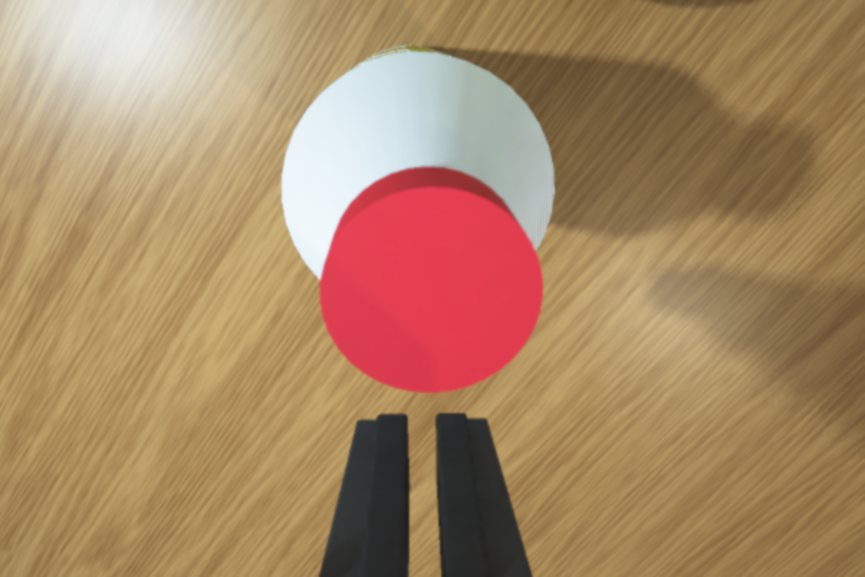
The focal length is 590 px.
Input: Relative to the gripper's current aim, how far over and up or down is the bottle at (421, 232)? (in cm)
Output: Left: 0.1 centimeters, up: 5.1 centimeters.
Input: Say how far the tool tip is from the point at (255, 376). (in cm)
Output: Approximately 18.6 centimeters.
Input: Find the distance between the bottle at (421, 232) and the camera. (in cm)
Output: Approximately 7.7 centimeters.
Input: Along the approach direction, how far is the point at (203, 557) past the fingertips? (in cm)
Output: Approximately 15.4 centimeters.
Input: Robot, how far are your fingertips from the point at (84, 356)? (in cm)
Output: Approximately 22.5 centimeters.
Input: How far to the left or right of where the gripper is pointing is the point at (203, 557)? (in cm)
Output: Left: 11.5 centimeters.
Input: To aim the TCP right at the point at (203, 557), is that up or down in the image?
Output: Down.
